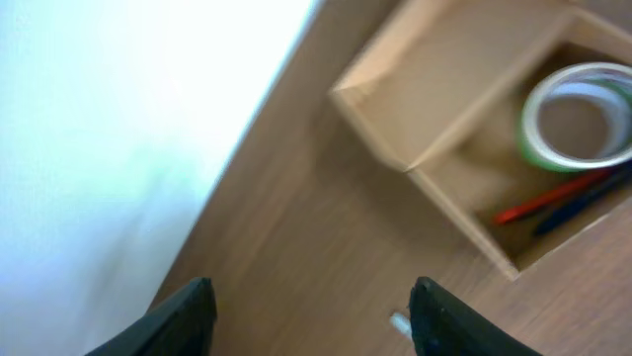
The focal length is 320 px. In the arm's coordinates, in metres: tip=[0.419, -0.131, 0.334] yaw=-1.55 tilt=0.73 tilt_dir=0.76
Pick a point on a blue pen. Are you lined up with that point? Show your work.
Blue pen: at (591, 196)
Where the gripper would land if lowered vertically: (459, 222)
Error right in the picture ≈ 0.126 m
Error up in the picture ≈ 0.032 m
Picture right, in the arm's axes = (cos(yaw), sin(yaw)) = (cos(-1.55), sin(-1.55)) = (0.021, -1.000)
Picture up, in the arm's axes = (-sin(yaw), cos(yaw)) = (1.000, 0.021)
Move = error right · picture right + error up · picture up = 0.126 · (0.021, -1.000) + 0.032 · (1.000, 0.021) = (0.035, -0.125) m
New position = tip + move = (0.419, -0.131) + (0.035, -0.125) = (0.454, -0.256) m
Length of the move = √(0.035² + (-0.125)²) = 0.130 m
Lined up (within 0.02 m)? 0.130 ≥ 0.02, so no
